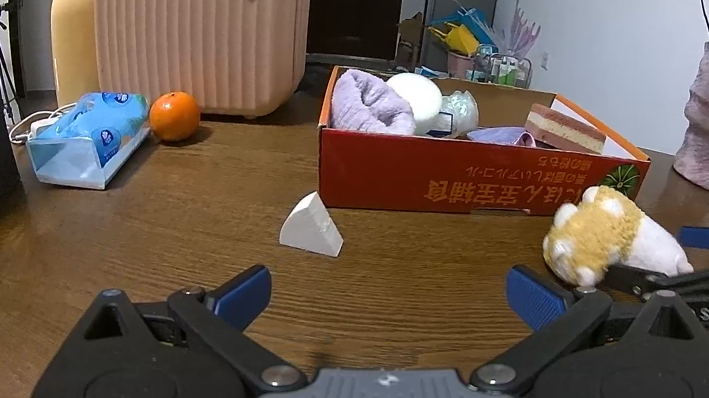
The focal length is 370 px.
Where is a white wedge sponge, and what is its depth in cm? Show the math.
Position in the image: (313, 226)
Edges: (308, 251), (321, 199)
Span in pixels = √((321 − 308)² + (251 − 199)²) = 54 px
True span ≈ 3.8 cm
Depth = focal length × true span / span in pixels = 370 × 3.8 / 54 = 26.0 cm
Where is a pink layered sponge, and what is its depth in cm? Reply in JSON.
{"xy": [565, 129], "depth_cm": 32.1}
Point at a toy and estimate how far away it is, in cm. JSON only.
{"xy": [609, 238], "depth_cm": 22.2}
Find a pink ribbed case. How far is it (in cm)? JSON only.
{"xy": [204, 21], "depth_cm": 37.7}
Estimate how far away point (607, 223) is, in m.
0.23
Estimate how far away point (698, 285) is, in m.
0.15
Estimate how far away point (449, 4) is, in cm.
268.9
